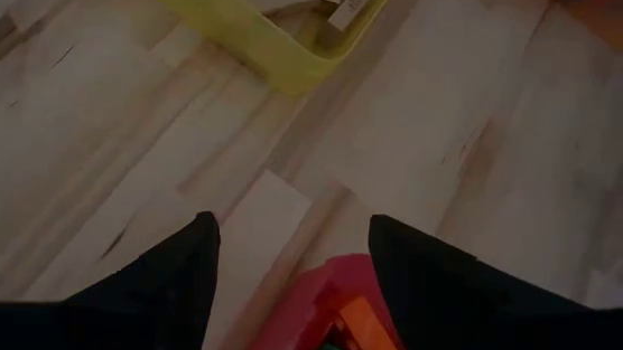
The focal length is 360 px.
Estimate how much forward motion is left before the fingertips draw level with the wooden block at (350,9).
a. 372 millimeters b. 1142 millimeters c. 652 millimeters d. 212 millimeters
d. 212 millimeters
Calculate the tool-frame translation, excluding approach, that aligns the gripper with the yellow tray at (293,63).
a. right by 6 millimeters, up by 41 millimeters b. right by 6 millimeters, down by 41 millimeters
a. right by 6 millimeters, up by 41 millimeters
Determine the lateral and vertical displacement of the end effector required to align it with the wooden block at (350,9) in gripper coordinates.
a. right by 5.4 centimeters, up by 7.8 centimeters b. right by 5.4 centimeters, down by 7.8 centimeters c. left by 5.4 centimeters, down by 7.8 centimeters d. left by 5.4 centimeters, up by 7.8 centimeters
a. right by 5.4 centimeters, up by 7.8 centimeters
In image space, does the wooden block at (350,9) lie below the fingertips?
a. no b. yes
a. no
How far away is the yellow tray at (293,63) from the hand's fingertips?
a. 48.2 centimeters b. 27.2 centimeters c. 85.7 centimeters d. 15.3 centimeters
d. 15.3 centimeters
